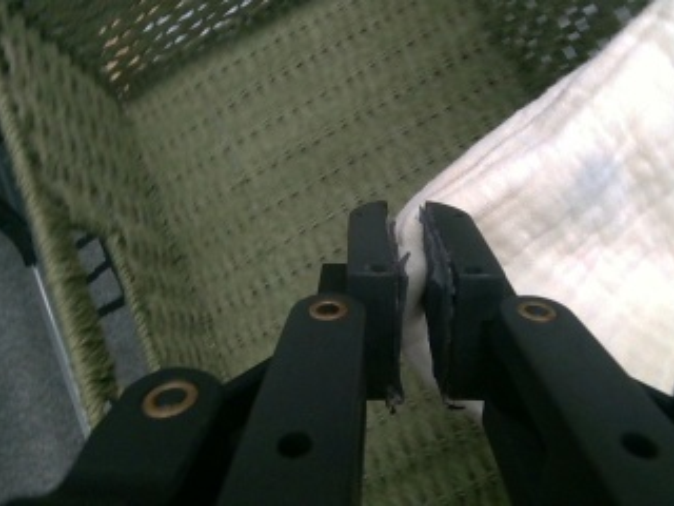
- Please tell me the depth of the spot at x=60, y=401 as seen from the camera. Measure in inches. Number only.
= 37.0
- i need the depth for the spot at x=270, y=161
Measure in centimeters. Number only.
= 30.7
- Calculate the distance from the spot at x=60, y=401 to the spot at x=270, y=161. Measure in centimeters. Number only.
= 88.0
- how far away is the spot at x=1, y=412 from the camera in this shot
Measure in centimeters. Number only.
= 95.9
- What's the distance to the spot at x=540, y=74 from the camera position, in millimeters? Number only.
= 256
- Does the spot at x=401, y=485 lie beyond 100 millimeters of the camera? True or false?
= True.
